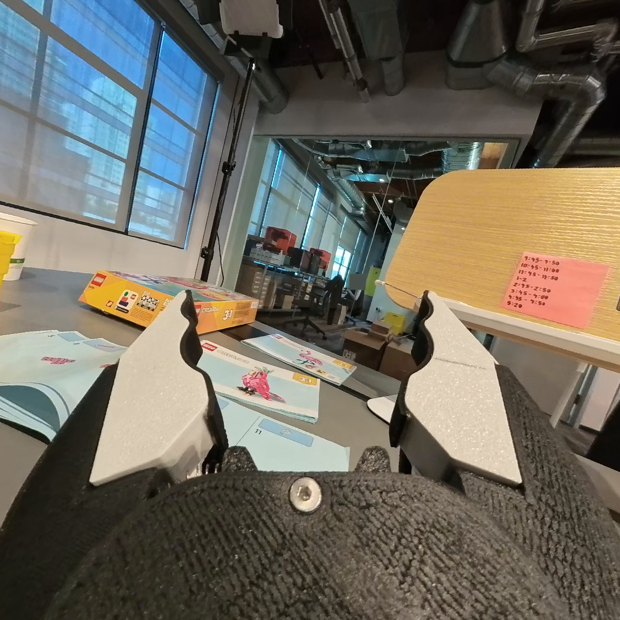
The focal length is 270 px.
1. Estimate the distance between the camera and the white stand at pixel (547, 332). Roughly is fine.
About 0.3 meters.
2. If you stretched a string from the white stand at pixel (547, 332) straight to the surface at (383, 335), how long would it be? Roughly is fine.
About 2.8 meters.
3. What's the depth to the surface at (383, 335)? Roughly is fine.
About 3.0 meters.
4. Is the distance from the camera to the grey table at pixel (41, 308) smaller than the distance from the camera to the surface at (108, 81)?
Yes.
5. Verify: the surface at (355, 76) has smaller depth from the camera than the surface at (537, 329).
No.
6. I'd like the distance from the camera to the surface at (589, 164). Roughly is fine.
About 2.6 meters.
7. From the camera, how far is the surface at (482, 81)? Roughly is fine.
About 2.2 meters.
